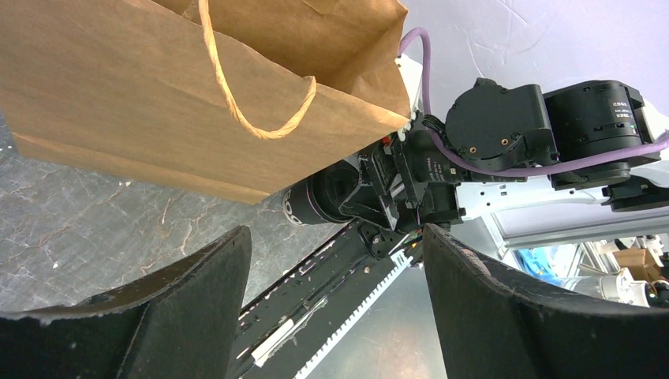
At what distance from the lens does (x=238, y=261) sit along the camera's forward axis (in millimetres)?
128

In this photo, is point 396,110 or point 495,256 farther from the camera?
point 495,256

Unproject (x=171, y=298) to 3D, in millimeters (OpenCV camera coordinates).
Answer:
(-39, 25, 78)

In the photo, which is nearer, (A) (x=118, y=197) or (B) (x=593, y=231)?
(A) (x=118, y=197)

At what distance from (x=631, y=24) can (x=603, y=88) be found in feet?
1.412

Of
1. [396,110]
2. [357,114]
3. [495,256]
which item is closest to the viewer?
[357,114]

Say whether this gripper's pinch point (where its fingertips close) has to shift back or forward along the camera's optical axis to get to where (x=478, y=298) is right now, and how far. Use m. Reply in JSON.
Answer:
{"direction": "back", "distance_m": 0.060}

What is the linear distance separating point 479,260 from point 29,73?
0.279 meters

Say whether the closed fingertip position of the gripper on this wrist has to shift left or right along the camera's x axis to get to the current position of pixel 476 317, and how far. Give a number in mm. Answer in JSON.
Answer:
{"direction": "right", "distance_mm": 38}

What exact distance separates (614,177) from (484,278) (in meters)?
0.256

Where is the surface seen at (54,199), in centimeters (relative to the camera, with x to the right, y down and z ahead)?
(-30.7, 0.9, 36.3)

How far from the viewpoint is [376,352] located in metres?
0.556

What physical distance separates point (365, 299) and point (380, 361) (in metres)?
0.101

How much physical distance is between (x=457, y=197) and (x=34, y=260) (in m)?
0.530

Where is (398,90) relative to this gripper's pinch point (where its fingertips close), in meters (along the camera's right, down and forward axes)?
(0.047, -0.096, 0.115)

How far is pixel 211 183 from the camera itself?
16.19 inches

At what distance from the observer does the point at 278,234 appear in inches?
20.00

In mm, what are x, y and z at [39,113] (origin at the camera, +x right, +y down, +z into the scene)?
(-235, -61, 265)

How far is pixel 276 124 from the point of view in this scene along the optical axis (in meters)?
0.251

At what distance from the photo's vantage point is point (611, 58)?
58.4 cm

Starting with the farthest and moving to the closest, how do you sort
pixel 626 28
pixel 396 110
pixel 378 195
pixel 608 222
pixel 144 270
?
pixel 608 222 → pixel 626 28 → pixel 144 270 → pixel 378 195 → pixel 396 110

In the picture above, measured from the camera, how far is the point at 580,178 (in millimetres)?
279

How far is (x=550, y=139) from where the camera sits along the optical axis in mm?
244

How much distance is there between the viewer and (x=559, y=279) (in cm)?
96.8

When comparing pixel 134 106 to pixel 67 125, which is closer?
pixel 134 106

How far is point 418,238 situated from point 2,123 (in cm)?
62.3

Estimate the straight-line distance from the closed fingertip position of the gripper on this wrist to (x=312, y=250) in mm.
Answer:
395
